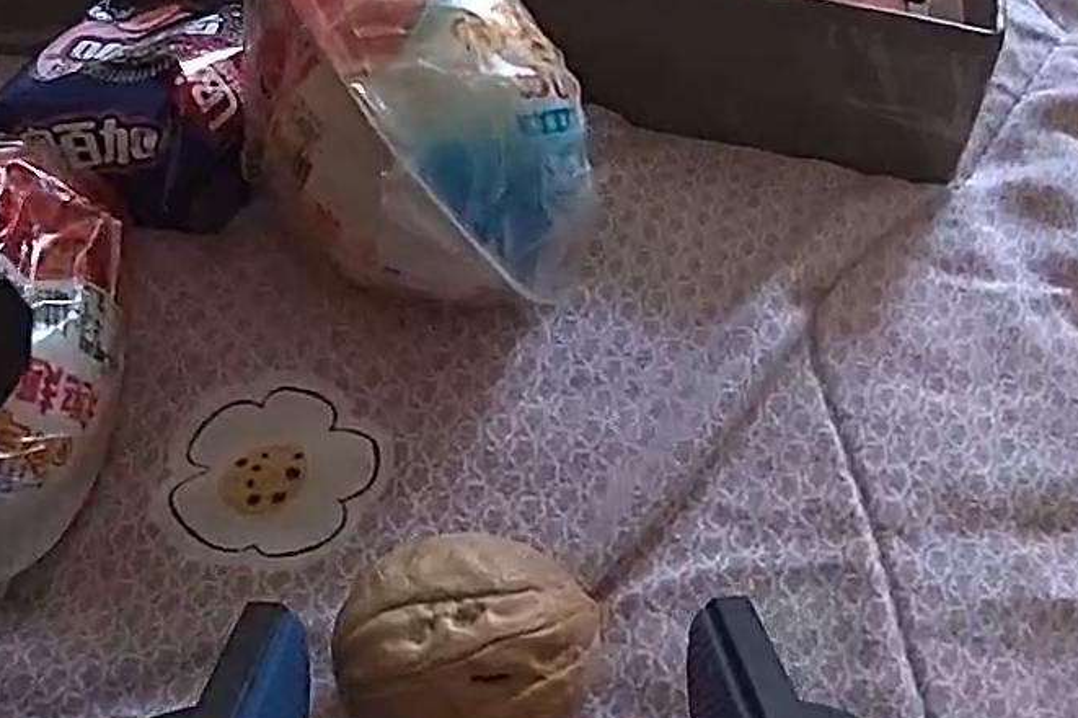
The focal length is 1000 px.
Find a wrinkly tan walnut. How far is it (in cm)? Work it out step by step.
Position in the image: (465, 637)
Endpoints: (335, 625), (586, 688)
Size in pixels = sqrt((586 - 335)^2 + (688 - 625)^2) = 259 px
True size: about 3.2 cm
Depth = focal length * true size / size in pixels = 1000 * 3.2 / 259 = 12.4 cm
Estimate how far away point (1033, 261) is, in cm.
17.4
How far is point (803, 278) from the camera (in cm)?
16.9
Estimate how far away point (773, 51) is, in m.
0.182
